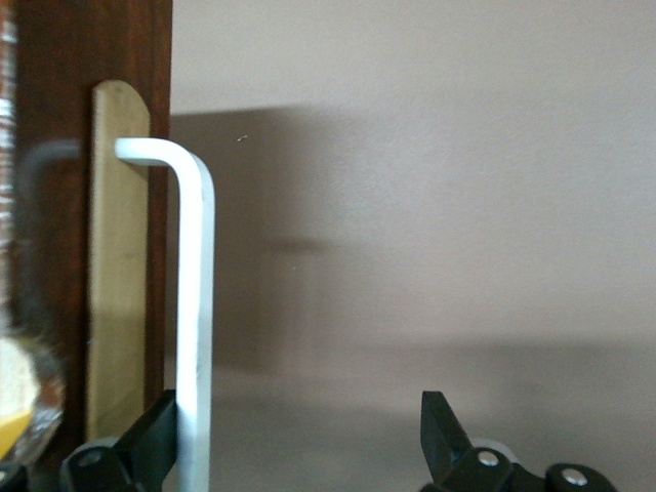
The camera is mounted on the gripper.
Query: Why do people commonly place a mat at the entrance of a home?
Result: It allows people to wipe dirt and moisture from their shoes before entering.
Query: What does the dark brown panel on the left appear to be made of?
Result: Wood or a wood-like material
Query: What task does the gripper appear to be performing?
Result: Reaching for or grasping a handle
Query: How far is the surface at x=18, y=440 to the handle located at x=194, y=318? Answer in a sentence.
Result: The distance is about 61 millimetres.
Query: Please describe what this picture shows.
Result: A robotic gripper with black fingers is positioned beside a pale, curved handle mounted on a light-coloured strip against a dark brown panel, with a plain light wall behind.
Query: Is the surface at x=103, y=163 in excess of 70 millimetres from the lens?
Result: Yes
